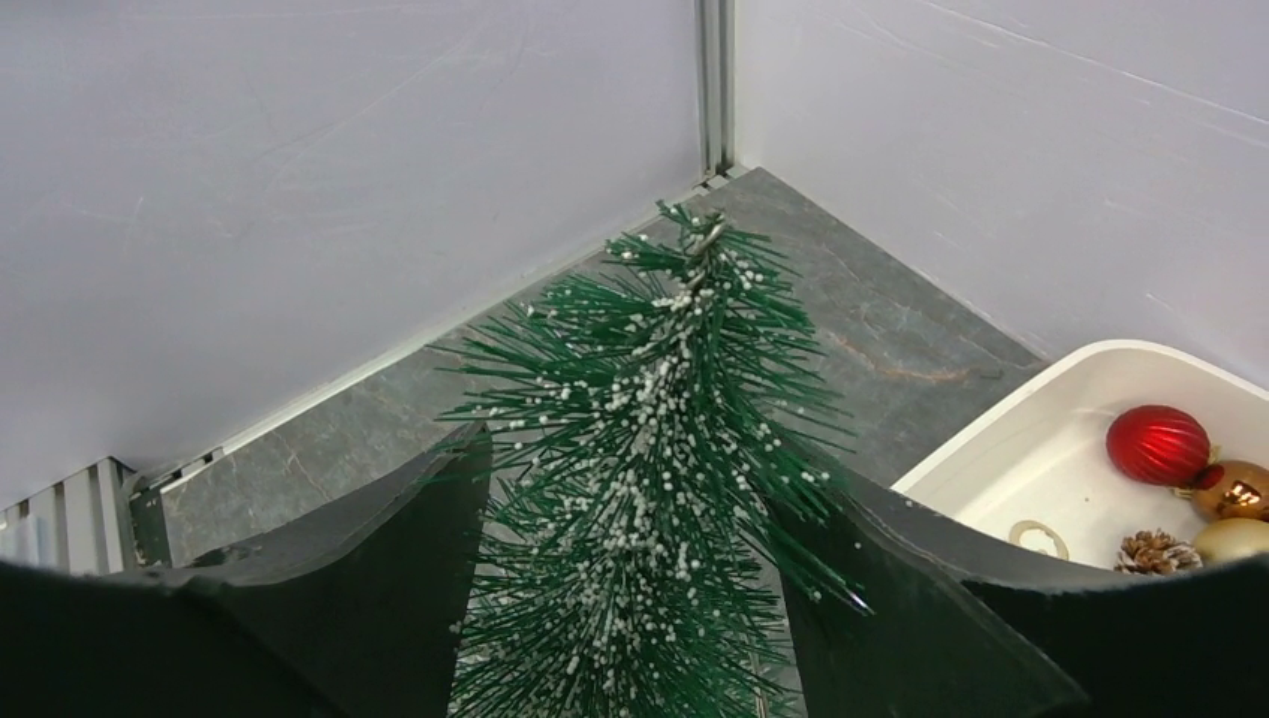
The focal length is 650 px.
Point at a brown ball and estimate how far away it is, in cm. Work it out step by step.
Position in the image: (1230, 485)
Edges: (1230, 461), (1230, 516)
Span in pixels = 516 - 461 = 55 px
True span: about 3.7 cm
Distance from the camera = focal length * true span / span in pixels = 650 * 3.7 / 55 = 43.7 cm
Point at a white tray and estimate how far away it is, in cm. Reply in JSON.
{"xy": [1019, 470], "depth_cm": 48.7}
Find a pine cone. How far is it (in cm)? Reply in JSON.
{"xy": [1156, 554], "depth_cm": 40.7}
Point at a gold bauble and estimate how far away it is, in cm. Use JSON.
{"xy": [1230, 539], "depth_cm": 39.8}
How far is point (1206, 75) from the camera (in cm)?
36.6
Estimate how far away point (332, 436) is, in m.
0.595
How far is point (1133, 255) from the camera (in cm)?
44.8
